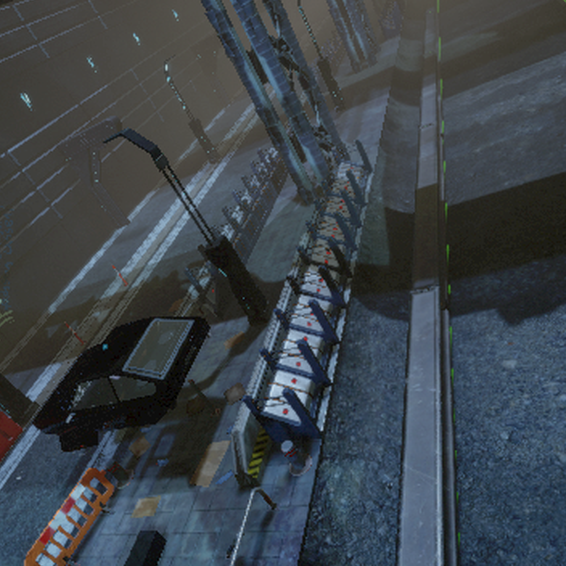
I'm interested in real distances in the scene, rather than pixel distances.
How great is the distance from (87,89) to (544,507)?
28.4m

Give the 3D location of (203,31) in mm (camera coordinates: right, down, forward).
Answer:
(-6354, -19975, 40760)

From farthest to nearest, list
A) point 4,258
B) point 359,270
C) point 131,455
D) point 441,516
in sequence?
point 4,258
point 359,270
point 131,455
point 441,516

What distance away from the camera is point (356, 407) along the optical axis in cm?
1029

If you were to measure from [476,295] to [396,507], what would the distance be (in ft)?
18.1

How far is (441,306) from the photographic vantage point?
12074mm

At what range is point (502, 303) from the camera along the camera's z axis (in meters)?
11.5

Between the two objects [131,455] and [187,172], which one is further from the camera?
[187,172]

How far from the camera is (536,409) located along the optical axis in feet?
29.8

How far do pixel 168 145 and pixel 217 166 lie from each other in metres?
7.20

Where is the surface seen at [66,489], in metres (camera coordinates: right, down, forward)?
(-4.92, 4.69, 11.65)

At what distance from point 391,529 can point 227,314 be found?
7623 mm

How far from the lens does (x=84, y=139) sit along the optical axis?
23993 mm

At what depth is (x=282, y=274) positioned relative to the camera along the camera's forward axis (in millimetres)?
14891

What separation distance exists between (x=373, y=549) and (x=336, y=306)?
5.33 metres

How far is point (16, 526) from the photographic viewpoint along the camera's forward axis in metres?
11.4

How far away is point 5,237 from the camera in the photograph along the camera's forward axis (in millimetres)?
21089

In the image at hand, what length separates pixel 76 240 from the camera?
2462 cm

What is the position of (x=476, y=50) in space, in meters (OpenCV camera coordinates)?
(9.80, -11.79, 26.16)

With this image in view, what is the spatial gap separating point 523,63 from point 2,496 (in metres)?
24.3

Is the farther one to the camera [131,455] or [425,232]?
[425,232]

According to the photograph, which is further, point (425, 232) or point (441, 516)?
point (425, 232)

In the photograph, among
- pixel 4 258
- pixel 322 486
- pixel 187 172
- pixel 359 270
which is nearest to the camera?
pixel 322 486
